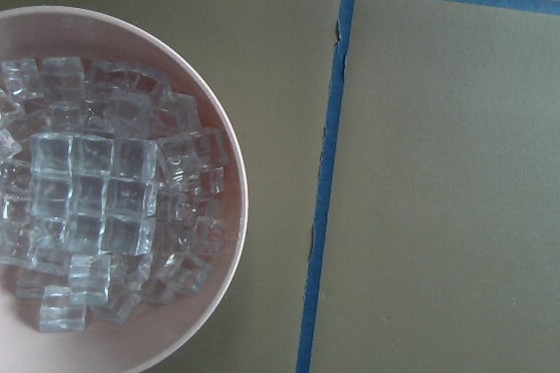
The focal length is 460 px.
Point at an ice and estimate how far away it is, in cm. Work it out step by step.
Position in the image: (61, 315)
Edges: (40, 308), (85, 308)
Size in the image = 85 - 40 = 45 px
Actual size: about 2.6 cm
Depth = focal length * actual size / size in the image = 460 * 2.6 / 45 = 26.6 cm
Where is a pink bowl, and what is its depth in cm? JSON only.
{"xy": [103, 355], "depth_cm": 26.9}
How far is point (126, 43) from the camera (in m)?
0.26
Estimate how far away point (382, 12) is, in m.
0.33
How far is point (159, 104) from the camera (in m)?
0.28
